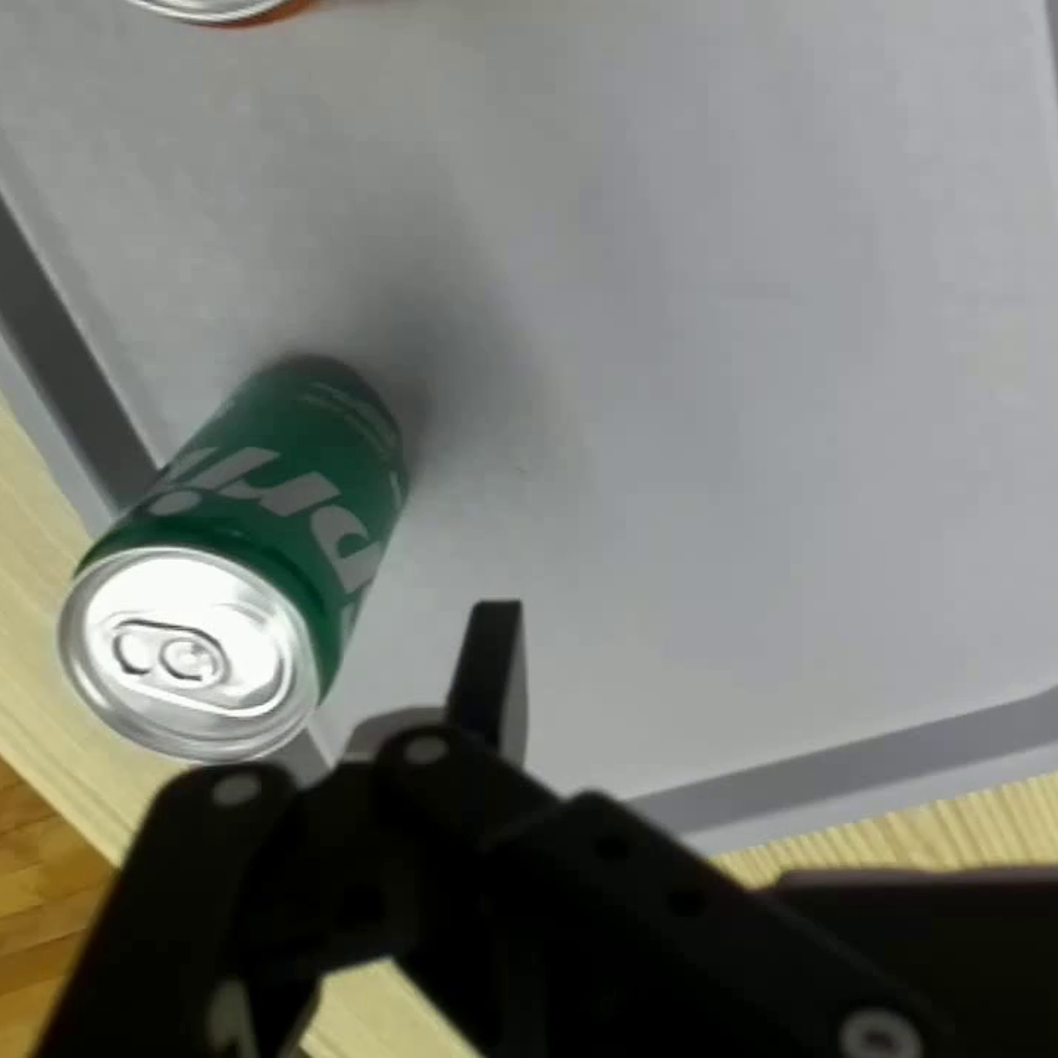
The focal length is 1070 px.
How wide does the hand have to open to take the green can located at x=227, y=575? About 5.3 centimetres across.
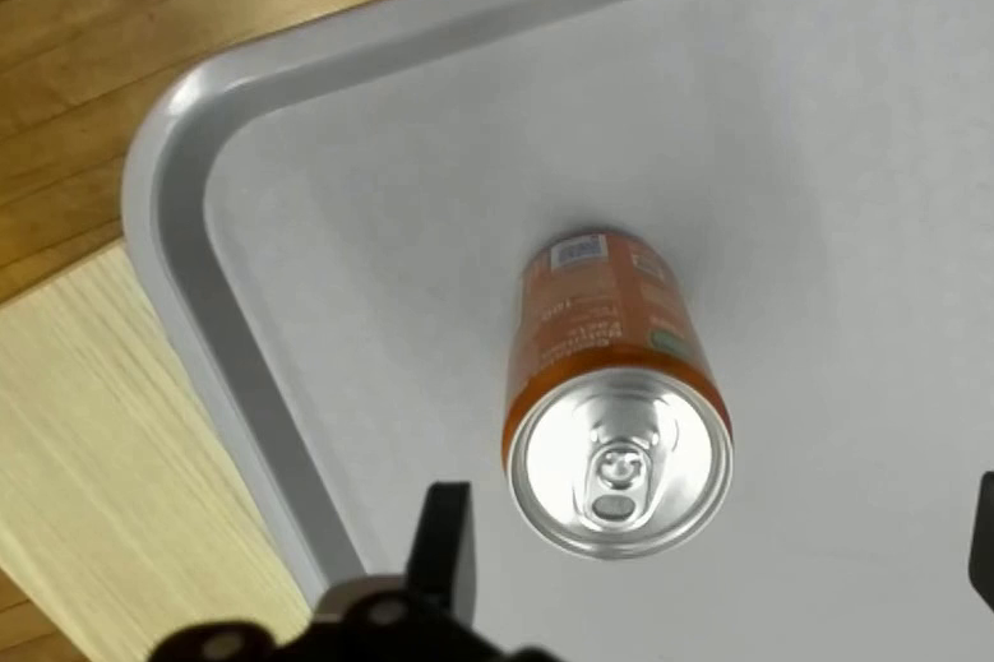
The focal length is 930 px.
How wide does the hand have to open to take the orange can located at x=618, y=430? About 5.2 centimetres across.
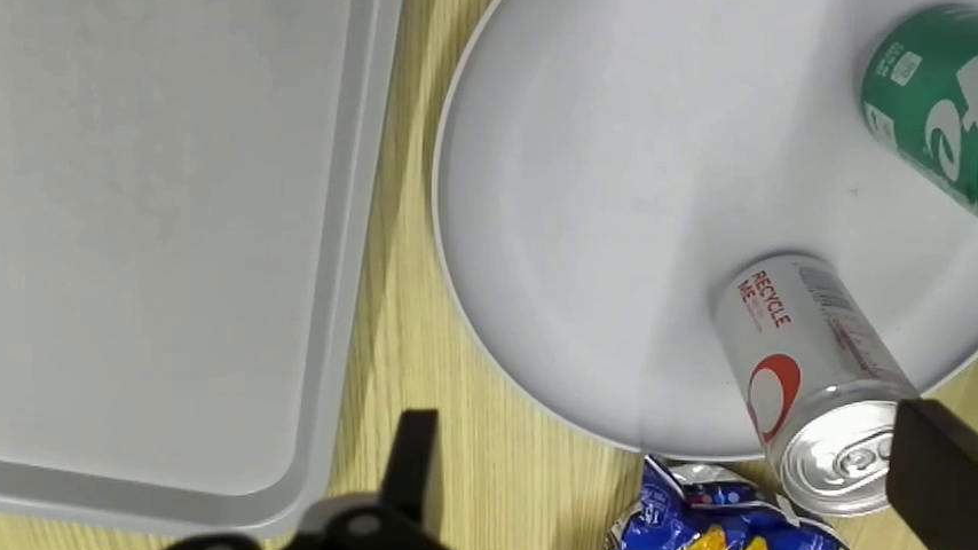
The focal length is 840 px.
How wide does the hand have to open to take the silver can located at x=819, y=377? About 5.3 centimetres across.
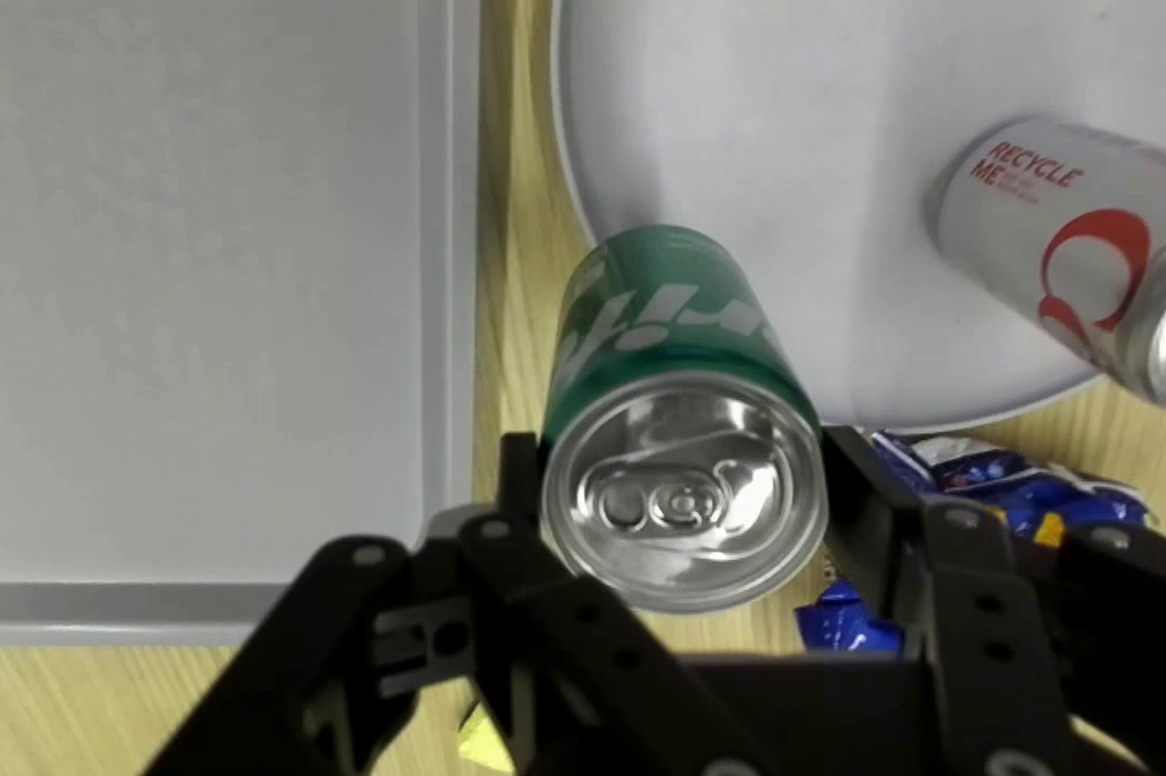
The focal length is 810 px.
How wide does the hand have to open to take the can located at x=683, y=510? About 5.0 centimetres across.
